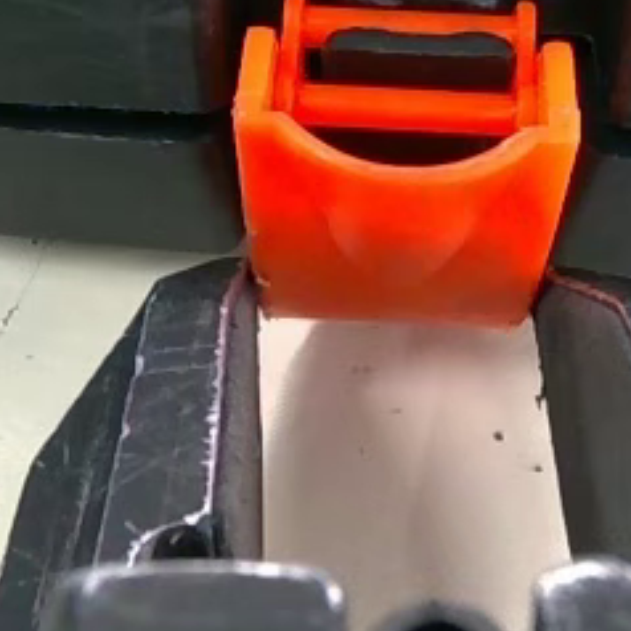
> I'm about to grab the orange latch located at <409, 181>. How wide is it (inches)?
1.1 in
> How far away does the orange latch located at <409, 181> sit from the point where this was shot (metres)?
0.083 m
